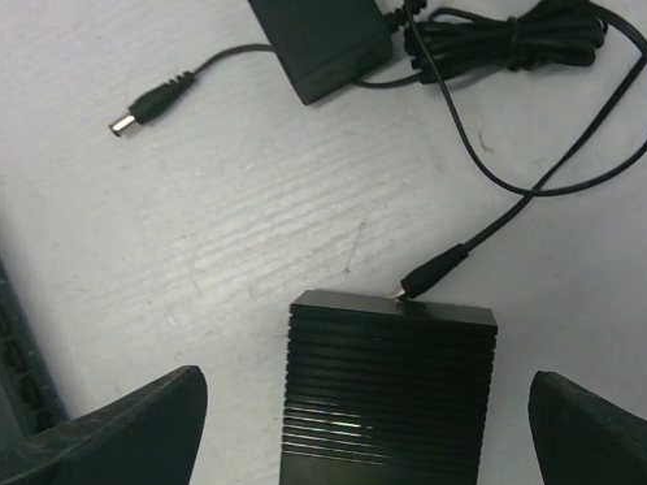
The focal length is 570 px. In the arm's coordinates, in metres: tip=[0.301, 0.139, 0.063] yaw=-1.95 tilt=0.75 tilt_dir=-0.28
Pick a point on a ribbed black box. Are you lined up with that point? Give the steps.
Ribbed black box: pixel (387, 358)
Where the gripper would land if lowered vertically: (376, 356)
Gap right in the image ≈ 0.004 m
Gap up in the image ≈ -0.001 m
Image right, in the arm's axes = (cos(yaw), sin(yaw)) = (cos(-1.95), sin(-1.95)) = (-0.370, -0.929)
Image up, in the arm's axes = (-sin(yaw), cos(yaw)) = (0.929, -0.370)
Move = gap right · image right + gap up · image up = 0.004 · (-0.370, -0.929) + (-0.001) · (0.929, -0.370) = (-0.002, -0.003) m
Goal = tip + move = (0.301, 0.139) + (-0.002, -0.003) = (0.299, 0.136) m
Length of the move = √((-0.002)² + (-0.003)²) = 0.004 m
Lined up (within 0.02 m)? 0.004 < 0.02, so yes
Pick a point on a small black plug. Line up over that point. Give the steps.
Small black plug: pixel (153, 103)
Where the gripper would land if lowered vertically: (376, 356)
Gap right in the image ≈ -0.081 m
Gap up in the image ≈ 0.085 m
Image right, in the arm's axes = (cos(yaw), sin(yaw)) = (cos(-1.95), sin(-1.95)) = (-0.370, -0.929)
Image up, in the arm's axes = (-sin(yaw), cos(yaw)) = (0.929, -0.370)
Move = gap right · image right + gap up · image up = -0.081 · (-0.370, -0.929) + 0.085 · (0.929, -0.370) = (0.109, 0.044) m
Goal = tip + move = (0.301, 0.139) + (0.109, 0.044) = (0.410, 0.183) m
Length of the move = √(0.109² + 0.044²) = 0.118 m
Lined up already (within 0.02 m)? 0.118 ≥ 0.02, so no
